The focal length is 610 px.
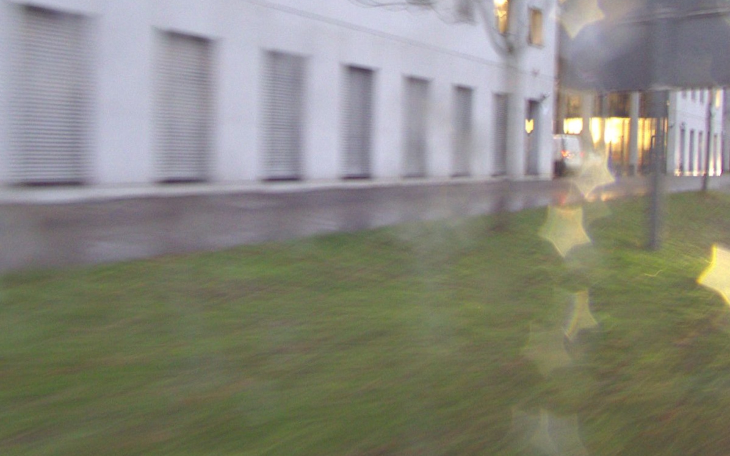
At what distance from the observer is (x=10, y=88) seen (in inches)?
369

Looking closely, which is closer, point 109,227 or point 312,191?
point 109,227

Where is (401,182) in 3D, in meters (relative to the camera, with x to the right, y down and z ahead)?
(1.03, -1.29, 17.60)

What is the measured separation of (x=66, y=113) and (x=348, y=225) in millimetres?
5616

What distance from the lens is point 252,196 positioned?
12125mm

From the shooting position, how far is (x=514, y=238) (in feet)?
25.7

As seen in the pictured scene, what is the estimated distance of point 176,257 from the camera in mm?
5743

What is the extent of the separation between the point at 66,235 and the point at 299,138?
824 cm

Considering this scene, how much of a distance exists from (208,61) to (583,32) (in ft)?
23.9

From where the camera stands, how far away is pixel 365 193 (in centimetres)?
1393

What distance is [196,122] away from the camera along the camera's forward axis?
40.2 feet

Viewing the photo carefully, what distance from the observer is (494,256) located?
22.7ft

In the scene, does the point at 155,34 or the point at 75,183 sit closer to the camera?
the point at 75,183

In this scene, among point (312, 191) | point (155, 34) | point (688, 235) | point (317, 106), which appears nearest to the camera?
point (688, 235)

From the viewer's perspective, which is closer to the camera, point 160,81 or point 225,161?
point 160,81

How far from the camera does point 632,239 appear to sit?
8.91m

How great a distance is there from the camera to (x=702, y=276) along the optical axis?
22.2 feet

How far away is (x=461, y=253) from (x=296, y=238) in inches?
73.7

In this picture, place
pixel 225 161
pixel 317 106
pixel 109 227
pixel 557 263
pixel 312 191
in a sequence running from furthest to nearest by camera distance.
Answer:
pixel 317 106
pixel 312 191
pixel 225 161
pixel 109 227
pixel 557 263

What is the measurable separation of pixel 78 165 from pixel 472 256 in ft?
24.2

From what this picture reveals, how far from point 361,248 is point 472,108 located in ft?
48.9

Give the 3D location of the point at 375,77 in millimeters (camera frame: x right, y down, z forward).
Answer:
(277, -3992, 16410)

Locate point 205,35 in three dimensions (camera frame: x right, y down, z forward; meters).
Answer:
(-3.30, -3.82, 12.01)
